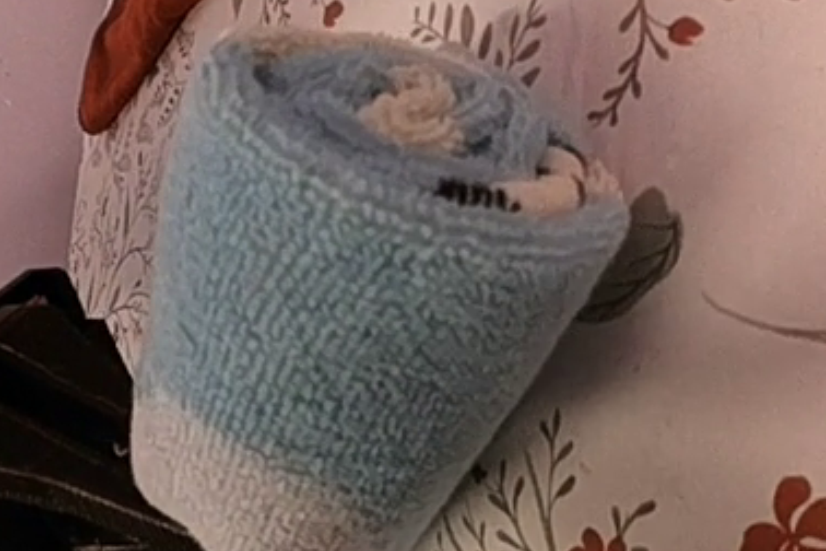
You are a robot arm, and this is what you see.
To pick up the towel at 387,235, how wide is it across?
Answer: 5.4 cm
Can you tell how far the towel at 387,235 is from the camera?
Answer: 8.1 cm
